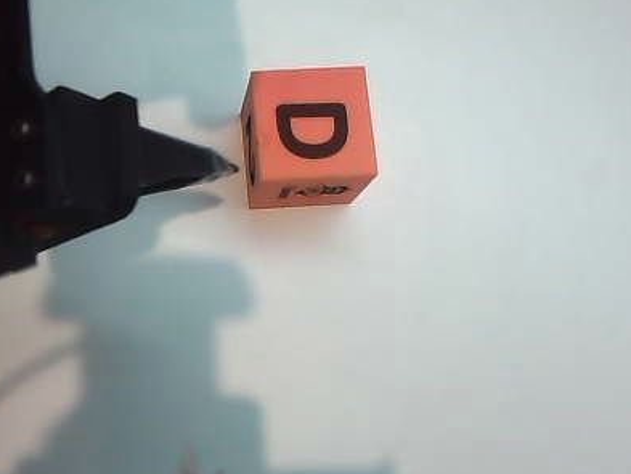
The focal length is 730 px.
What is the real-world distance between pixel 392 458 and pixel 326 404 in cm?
3.9

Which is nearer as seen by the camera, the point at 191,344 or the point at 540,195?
the point at 191,344

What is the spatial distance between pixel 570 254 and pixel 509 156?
2.29 inches

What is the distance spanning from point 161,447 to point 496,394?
0.159m

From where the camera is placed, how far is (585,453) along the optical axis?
0.360m

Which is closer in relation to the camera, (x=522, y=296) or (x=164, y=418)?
(x=164, y=418)

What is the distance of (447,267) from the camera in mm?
365

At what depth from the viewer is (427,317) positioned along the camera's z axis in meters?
0.358

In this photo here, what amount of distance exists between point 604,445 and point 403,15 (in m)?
0.237

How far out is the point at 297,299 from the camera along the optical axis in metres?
0.347

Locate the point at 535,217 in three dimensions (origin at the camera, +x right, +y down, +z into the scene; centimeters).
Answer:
(11.2, -1.0, 37.9)

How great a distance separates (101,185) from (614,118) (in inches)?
12.42

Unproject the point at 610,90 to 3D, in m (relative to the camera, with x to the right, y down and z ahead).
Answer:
(0.158, -0.079, 0.402)

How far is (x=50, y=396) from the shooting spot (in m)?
0.317

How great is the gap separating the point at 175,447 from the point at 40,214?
0.636ft

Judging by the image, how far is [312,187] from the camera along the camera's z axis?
1.054ft

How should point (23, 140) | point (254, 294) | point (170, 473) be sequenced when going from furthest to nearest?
point (254, 294)
point (170, 473)
point (23, 140)

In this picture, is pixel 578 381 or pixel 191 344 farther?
pixel 578 381

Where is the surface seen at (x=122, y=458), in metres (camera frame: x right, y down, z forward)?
(-0.084, 0.097, 0.318)

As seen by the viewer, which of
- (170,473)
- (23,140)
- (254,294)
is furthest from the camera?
(254,294)

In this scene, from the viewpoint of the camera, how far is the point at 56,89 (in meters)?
0.162

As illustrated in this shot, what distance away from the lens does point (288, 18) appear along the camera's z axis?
374 millimetres

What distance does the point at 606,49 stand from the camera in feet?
1.334
